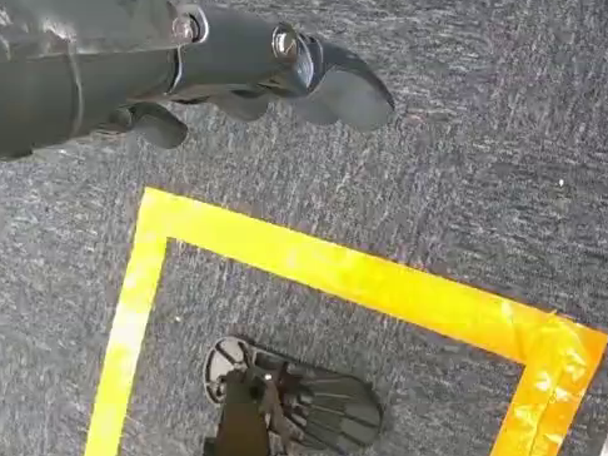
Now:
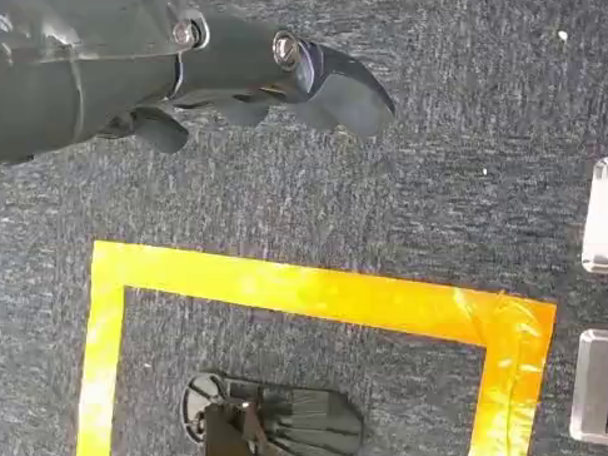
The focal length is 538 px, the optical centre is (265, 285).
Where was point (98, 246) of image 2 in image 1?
[148, 192]
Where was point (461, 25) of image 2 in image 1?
[567, 19]
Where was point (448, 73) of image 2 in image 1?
[542, 70]
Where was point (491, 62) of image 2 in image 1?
[592, 64]
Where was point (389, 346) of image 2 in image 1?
[423, 345]
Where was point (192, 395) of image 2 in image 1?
[217, 356]
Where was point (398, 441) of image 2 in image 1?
[415, 441]
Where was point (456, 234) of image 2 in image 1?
[516, 243]
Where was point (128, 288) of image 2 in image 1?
[171, 240]
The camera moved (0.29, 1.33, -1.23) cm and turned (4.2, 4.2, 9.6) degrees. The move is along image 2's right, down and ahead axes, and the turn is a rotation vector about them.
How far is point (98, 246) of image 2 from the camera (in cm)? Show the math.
Match in image 1: (148, 192)
Lens distortion: small
With the camera's turn undone = (148, 192) rotated by (-4.2, -4.2, -9.6) degrees = (96, 255)
Shift in y = 255 - 246 = 9 px, too small to triangulate
Depth by eye: about 75.4 cm
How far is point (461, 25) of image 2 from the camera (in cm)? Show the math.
Match in image 1: (567, 19)
Lens distortion: small
With the camera's turn undone = (567, 19) rotated by (-4.2, -4.2, -9.6) degrees = (467, 34)
Shift in y = 34 - 25 = 9 px, too small to triangulate
Depth by eye: about 54.8 cm
